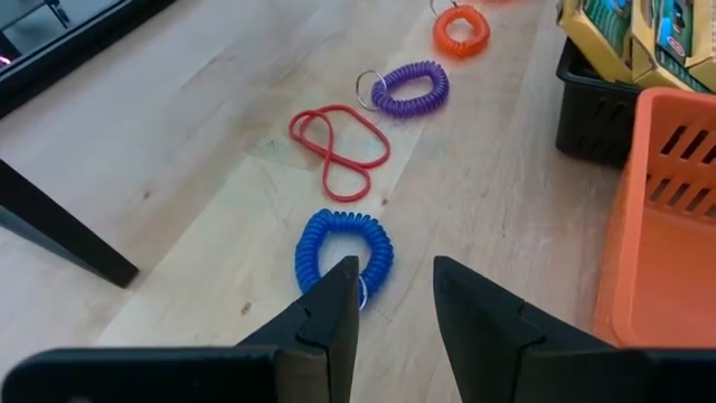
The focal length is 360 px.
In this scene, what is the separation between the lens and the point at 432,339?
0.479 ft

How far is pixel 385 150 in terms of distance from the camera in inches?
8.33

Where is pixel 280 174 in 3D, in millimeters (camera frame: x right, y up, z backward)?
(-46, 18, -208)

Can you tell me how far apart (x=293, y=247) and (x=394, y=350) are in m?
0.068

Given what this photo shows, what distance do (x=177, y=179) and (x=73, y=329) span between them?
0.091 metres

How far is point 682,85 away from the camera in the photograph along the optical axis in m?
0.147

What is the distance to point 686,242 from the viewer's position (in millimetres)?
158

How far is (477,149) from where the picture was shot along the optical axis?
0.206 metres

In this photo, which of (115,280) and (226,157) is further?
(226,157)

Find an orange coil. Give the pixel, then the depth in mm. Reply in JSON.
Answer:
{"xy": [463, 31], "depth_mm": 279}

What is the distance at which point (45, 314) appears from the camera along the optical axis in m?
0.169

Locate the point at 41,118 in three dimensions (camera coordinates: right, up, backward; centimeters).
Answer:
(-23.6, 6.4, -26.5)

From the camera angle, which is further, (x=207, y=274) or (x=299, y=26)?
(x=299, y=26)

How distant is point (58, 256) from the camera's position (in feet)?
0.614

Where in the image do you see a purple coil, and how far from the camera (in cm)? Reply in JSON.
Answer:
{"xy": [408, 86], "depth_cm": 24.5}

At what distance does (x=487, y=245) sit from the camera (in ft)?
0.553

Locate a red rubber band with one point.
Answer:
(339, 146)

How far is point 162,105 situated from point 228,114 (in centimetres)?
5.6

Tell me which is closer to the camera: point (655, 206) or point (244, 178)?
point (655, 206)

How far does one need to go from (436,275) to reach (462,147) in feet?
0.405
